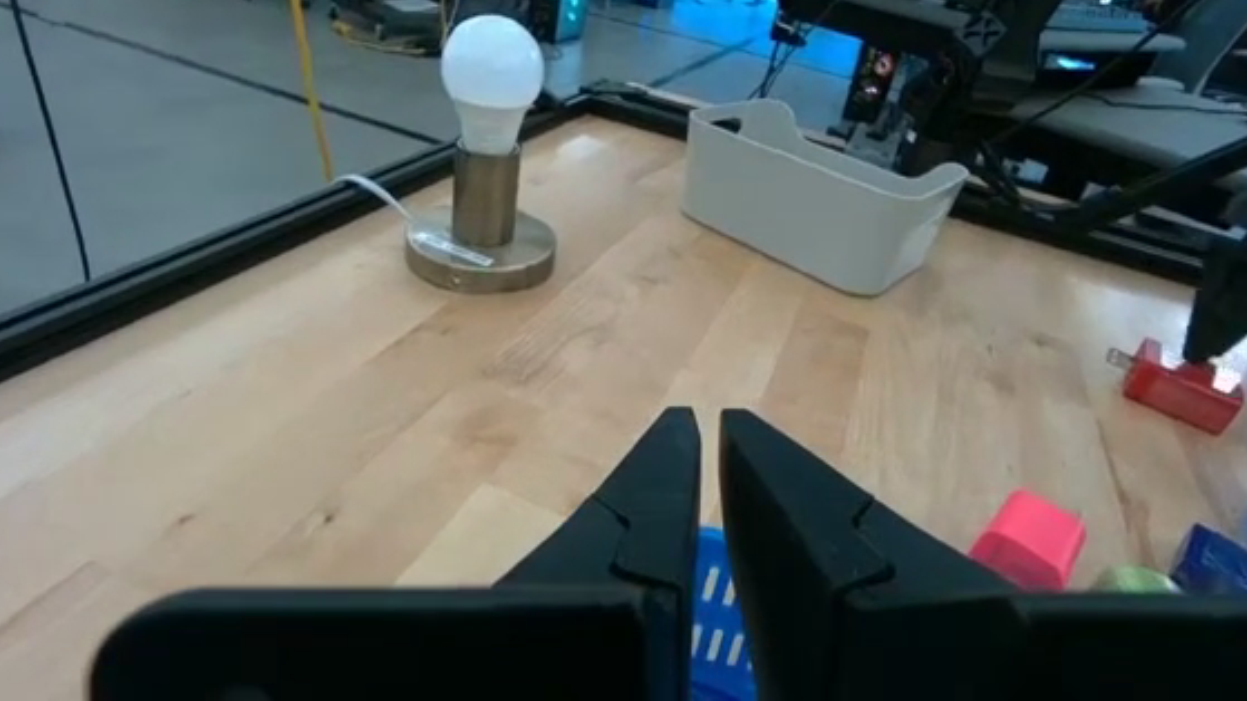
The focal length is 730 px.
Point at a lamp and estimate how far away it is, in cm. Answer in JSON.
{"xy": [478, 244], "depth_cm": 46.1}
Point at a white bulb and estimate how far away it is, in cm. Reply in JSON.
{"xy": [491, 63], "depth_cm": 40.1}
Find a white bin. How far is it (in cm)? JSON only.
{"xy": [839, 217], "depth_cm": 50.4}
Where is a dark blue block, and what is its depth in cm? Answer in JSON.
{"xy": [1221, 568], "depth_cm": 31.4}
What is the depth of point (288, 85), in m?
3.304
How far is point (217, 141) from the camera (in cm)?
264.9
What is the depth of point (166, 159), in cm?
244.2
